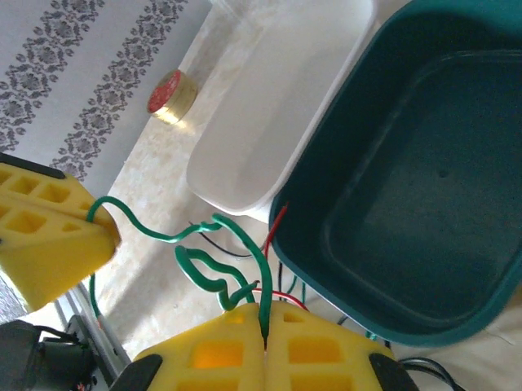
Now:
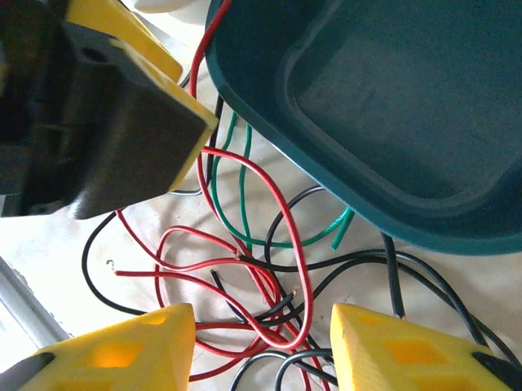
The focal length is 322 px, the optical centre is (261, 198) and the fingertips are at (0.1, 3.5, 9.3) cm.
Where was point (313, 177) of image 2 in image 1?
[339, 308]
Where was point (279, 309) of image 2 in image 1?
out of view
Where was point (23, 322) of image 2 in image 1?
out of view
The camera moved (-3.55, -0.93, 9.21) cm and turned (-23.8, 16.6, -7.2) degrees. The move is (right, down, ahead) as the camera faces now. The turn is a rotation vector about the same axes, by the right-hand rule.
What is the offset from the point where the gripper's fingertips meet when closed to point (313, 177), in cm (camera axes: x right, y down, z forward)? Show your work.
Match in image 1: (339, 308)
Lens distortion: small
Without the rotation = (339, 308) rotated by (23.8, -16.6, 7.2) degrees = (237, 171)
Shift in x = 237 − 313 = -76 px
Pixels from centre = 237 − 261 = -24 px
Depth = (focal length × move right − pixels from centre × move ahead) / shift = (322 × (-3.55) − (-24) × 9.21) / (-76) = (-1143.1 − (-221.04)) / (-76) = -922.06 / (-76) = 12.1 cm
Right of the camera = (x − centre x) × depth / focal length = (313 − 261) × 12.1 / 322 = 2.0 cm
Down from the camera = (y − centre y) × depth / focal length = (177 − 198) × 12.1 / 322 = -0.8 cm
From the fingertips = (right, down, depth) − fingertips = (2.0, -0.8, 12.1) − (0.1, 3.5, 9.3) = (1.9, -4.3, 2.8) cm
Would the fingertips close on that exact spot? no
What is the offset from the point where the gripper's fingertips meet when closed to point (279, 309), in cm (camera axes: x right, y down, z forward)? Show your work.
Match in image 1: out of view, so can't triangulate
Depth by eye ≈ 17.1 cm
Right of the camera = (x − centre x) × depth / focal length = (279 − 261) × 17.1 / 322 = 1.0 cm
Down from the camera = (y − centre y) × depth / focal length = (309 − 198) × 17.1 / 322 = 5.9 cm
From the fingertips = (right, down, depth) − fingertips = (1.0, 5.9, 17.1) − (0.1, 3.5, 9.3) = (0.9, 2.4, 7.8) cm
Would the fingertips close on that exact spot? no
